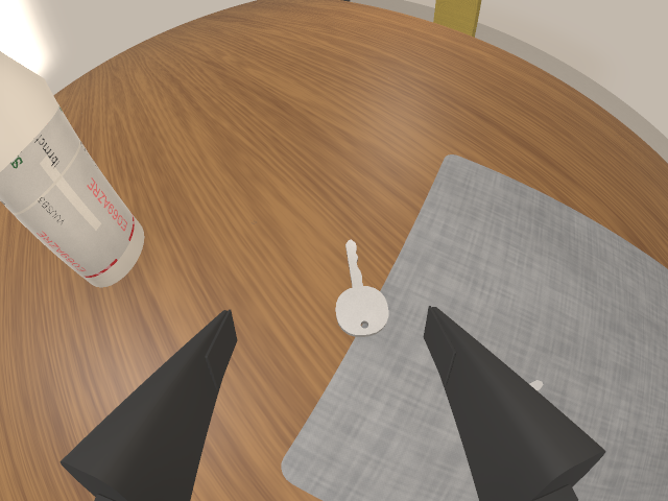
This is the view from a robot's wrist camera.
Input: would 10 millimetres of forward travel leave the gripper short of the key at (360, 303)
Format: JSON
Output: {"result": true}
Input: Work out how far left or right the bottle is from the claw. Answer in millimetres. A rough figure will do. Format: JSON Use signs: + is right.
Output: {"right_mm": -142}
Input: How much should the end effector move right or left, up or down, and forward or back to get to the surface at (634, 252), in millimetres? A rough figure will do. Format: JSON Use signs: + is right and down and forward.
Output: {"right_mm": 263, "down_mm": -12, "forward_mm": 46}
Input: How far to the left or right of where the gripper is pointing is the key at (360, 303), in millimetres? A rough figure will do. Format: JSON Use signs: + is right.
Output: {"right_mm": 16}
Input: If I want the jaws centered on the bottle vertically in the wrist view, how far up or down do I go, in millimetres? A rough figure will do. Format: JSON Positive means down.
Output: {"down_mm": -68}
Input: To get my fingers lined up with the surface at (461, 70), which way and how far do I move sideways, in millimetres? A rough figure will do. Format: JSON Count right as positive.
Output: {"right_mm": 180}
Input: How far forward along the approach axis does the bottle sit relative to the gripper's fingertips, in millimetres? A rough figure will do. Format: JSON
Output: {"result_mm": 14}
